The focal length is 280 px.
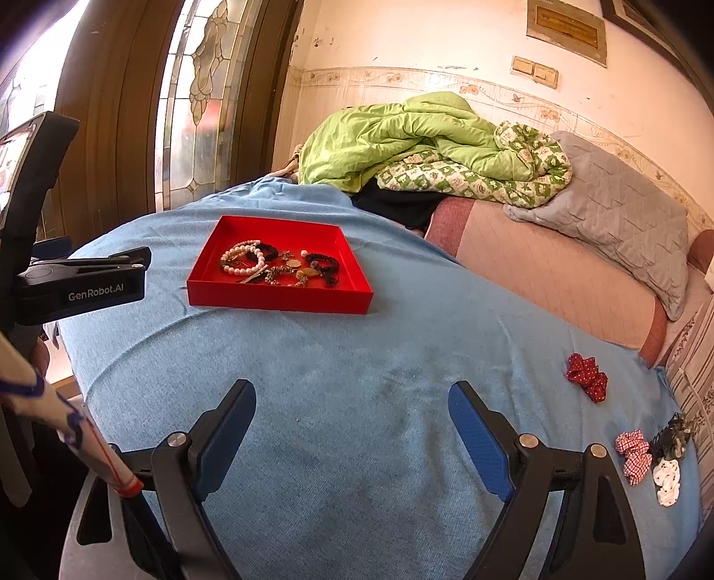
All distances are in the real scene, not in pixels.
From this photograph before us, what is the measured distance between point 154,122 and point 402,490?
1147mm

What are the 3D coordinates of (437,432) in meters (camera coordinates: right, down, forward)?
(0.079, 0.115, 0.225)

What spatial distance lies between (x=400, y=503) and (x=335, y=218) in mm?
576

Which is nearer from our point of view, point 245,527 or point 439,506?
point 245,527

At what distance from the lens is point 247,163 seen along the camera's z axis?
3.474 feet

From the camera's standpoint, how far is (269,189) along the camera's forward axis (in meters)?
0.735

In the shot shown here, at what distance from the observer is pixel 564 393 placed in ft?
0.967

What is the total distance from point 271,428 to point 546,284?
65.9cm

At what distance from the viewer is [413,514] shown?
0.154 m

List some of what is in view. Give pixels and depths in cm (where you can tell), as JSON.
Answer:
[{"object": "pearl bracelet", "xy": [243, 259]}, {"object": "red tray", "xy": [277, 301], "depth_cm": 32.2}, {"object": "blue cloth", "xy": [357, 357], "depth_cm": 29.3}, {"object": "grey pillow", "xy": [625, 214]}, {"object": "green quilt", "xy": [411, 143], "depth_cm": 69.1}]

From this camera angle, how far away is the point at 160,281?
0.316 metres

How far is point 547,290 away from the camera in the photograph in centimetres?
54.6

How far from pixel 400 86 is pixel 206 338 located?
107.6 centimetres

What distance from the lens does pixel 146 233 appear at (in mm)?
408

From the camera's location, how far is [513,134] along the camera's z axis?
0.505 meters

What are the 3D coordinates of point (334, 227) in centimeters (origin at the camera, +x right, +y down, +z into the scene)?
(-3.4, -15.8, 52.3)

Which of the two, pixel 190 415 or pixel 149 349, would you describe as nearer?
pixel 190 415

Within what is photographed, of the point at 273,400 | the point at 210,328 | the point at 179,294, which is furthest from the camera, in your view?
the point at 179,294
